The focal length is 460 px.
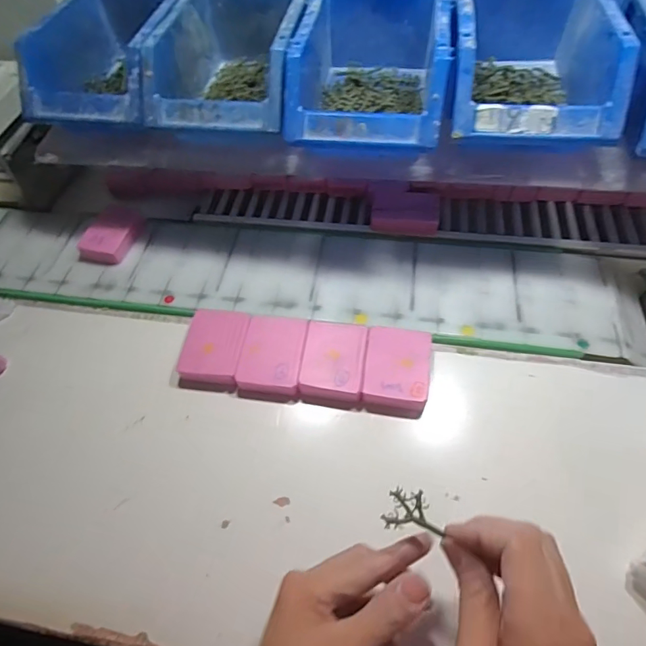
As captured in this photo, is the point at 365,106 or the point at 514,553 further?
the point at 365,106

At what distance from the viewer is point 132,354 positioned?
1.353ft

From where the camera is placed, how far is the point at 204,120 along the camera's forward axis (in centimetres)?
37.9

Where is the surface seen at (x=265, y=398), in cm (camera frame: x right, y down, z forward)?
(-5.0, 6.5, 39.2)

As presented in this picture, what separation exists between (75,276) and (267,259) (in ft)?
0.662

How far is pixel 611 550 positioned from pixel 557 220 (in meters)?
0.316

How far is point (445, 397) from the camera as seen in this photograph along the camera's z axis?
1.347 feet

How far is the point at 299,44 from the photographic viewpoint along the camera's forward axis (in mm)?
356

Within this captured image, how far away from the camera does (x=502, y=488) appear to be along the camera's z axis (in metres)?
0.395

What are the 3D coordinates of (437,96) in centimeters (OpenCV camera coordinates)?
(8.6, -17.0, 34.4)

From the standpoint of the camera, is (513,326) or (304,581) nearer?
(304,581)

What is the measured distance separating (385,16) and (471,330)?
31.1 centimetres

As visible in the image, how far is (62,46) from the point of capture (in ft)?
1.403

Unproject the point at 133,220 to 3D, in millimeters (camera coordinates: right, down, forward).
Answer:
(-215, -117, 507)

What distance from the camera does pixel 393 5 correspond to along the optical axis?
42.8 cm

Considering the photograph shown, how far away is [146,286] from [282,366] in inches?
6.92

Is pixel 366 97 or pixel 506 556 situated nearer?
pixel 506 556

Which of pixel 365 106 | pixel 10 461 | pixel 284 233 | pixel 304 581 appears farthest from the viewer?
pixel 284 233

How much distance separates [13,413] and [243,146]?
307 millimetres

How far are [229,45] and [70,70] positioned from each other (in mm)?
164

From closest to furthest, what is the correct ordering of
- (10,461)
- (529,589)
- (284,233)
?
(529,589), (10,461), (284,233)

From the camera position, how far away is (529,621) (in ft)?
0.693

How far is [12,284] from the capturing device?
463mm
